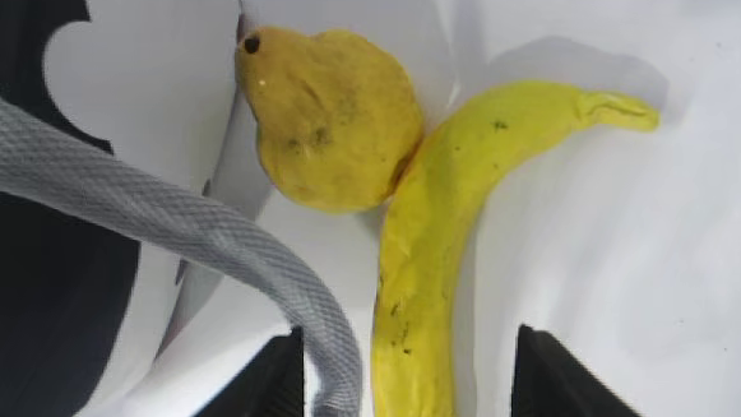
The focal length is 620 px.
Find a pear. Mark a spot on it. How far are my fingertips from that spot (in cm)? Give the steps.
Where the fingertips would meet: pixel (405, 374), depth ~ 12.1 cm
Pear: pixel (334, 119), depth ~ 22.9 cm
Ahead = object depth - fingertip depth = 22.9 - 12.1 = 10.8 cm
Right of the fingertips ~ -2.7 cm
Down from the fingertips ~ -7.1 cm
Straight-line distance = sqrt(ahead**2 + right**2 + down**2) = sqrt(10.8**2 + (-2.7)**2 + (-7.1)**2) = 13.2 cm
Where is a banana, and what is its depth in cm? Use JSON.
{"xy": [427, 319], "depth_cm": 24.1}
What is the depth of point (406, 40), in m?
0.28
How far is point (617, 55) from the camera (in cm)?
24.8
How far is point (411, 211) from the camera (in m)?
0.24
